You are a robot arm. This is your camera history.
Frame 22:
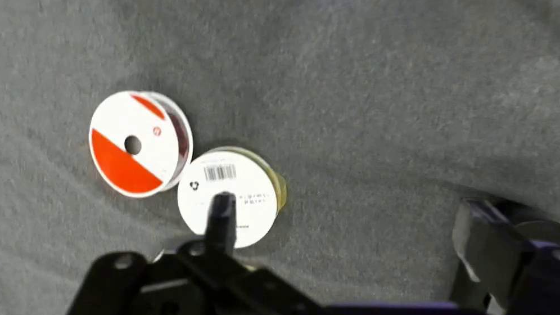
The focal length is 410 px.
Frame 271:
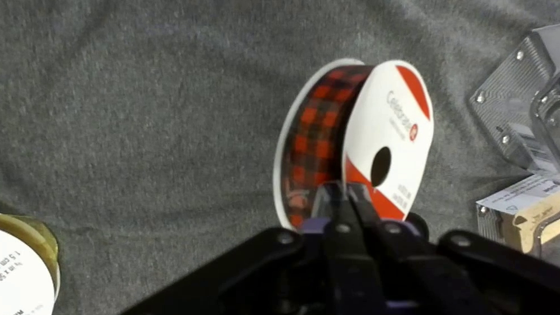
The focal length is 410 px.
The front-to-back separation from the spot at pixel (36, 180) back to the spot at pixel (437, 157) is 10.4 centimetres.
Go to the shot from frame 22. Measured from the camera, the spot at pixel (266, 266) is 43.5 centimetres away.
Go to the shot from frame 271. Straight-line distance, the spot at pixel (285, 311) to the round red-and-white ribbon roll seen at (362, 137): 8.3 centimetres.
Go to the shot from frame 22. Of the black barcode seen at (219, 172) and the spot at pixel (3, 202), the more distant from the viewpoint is the spot at pixel (3, 202).
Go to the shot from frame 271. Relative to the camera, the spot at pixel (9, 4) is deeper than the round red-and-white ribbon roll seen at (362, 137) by 5.7 centimetres.
